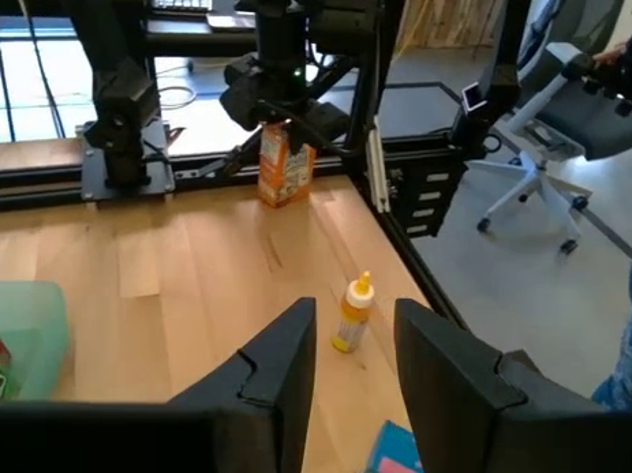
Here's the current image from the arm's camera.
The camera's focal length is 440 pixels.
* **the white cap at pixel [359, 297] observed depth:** 451 mm
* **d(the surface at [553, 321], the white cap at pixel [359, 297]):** 1523 mm
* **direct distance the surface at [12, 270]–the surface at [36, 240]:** 53 mm
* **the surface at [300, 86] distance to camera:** 540 mm
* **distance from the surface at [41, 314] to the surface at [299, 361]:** 474 mm
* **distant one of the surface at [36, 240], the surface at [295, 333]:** The surface at [36, 240]
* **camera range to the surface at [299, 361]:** 74 mm
